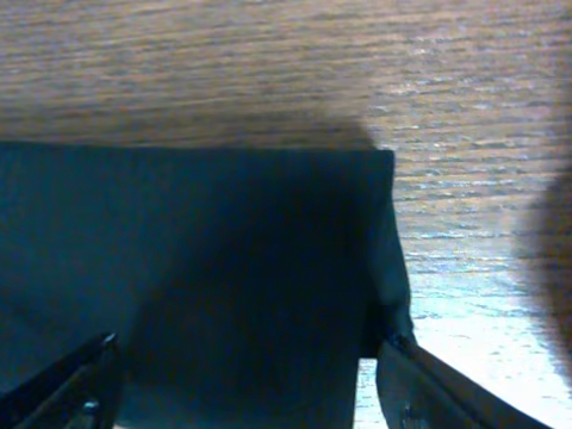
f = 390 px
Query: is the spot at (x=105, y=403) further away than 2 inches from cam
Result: yes
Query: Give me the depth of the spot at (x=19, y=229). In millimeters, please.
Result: 102 millimeters
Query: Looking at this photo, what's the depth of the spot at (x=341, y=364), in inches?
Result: 4.1 inches
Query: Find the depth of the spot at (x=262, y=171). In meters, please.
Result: 0.100 meters
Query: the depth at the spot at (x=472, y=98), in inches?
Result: 4.0 inches
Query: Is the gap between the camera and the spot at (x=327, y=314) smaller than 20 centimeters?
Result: yes
